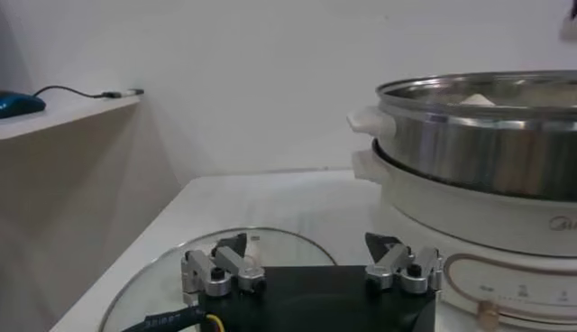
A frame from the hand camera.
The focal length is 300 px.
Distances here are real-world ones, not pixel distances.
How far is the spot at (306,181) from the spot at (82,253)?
69 centimetres
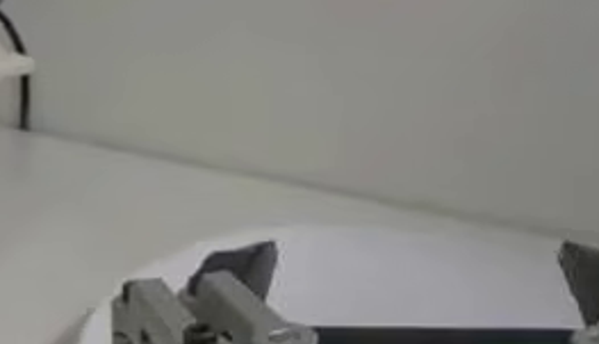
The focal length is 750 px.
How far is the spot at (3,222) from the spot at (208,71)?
21 centimetres
